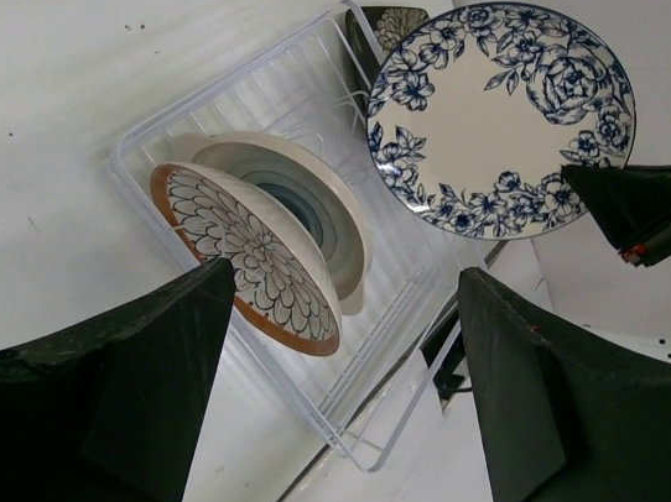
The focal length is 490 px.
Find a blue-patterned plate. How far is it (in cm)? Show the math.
Position in the image: (499, 94)
Edges: (368, 121), (634, 121)
Size in the image = 634 - 368 = 266 px
Physical size ≈ 21.3 cm
Distance = focal length × physical size / size in the image = 490 × 21.3 / 266 = 39.2 cm
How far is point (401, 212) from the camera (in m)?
0.715
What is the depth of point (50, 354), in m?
0.074
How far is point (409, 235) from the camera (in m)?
0.724
